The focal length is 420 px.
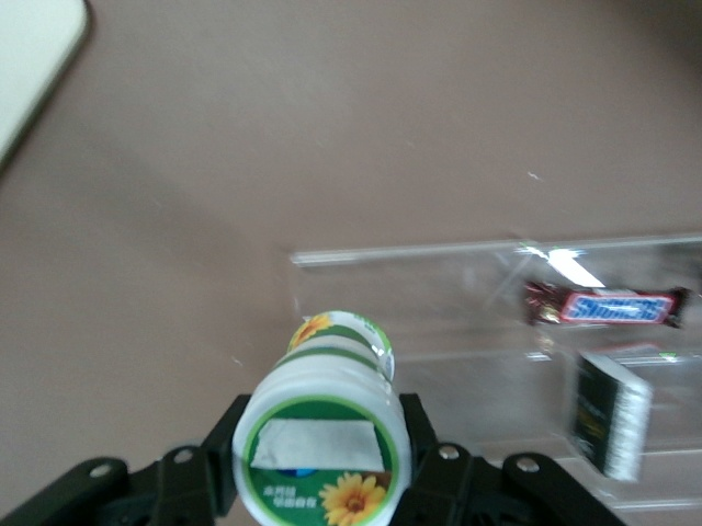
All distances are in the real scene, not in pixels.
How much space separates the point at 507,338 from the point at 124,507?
394mm

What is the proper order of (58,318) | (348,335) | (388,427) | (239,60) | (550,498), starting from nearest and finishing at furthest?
(550,498)
(388,427)
(348,335)
(239,60)
(58,318)

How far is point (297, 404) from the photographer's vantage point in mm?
122

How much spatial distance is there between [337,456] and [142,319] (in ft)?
1.213

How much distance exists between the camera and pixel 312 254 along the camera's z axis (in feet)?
1.373

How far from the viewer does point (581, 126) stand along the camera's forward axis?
1.329 ft

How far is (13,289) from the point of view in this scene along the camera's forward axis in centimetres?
42.1

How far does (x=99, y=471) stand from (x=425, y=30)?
41.7 cm

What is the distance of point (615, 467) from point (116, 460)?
0.324 meters

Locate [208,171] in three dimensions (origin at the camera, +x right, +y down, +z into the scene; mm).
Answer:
(-142, -89, 407)

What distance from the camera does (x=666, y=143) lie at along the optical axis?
408 millimetres

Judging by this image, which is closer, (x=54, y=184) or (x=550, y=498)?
(x=550, y=498)

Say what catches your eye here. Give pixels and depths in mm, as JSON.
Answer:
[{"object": "green gum", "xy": [321, 455], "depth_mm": 122}]

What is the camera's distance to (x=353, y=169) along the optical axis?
1.340 feet

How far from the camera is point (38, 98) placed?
394mm

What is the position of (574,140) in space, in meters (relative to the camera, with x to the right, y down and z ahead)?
(0.211, -0.119, 0.407)

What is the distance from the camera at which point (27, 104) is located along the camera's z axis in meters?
0.395
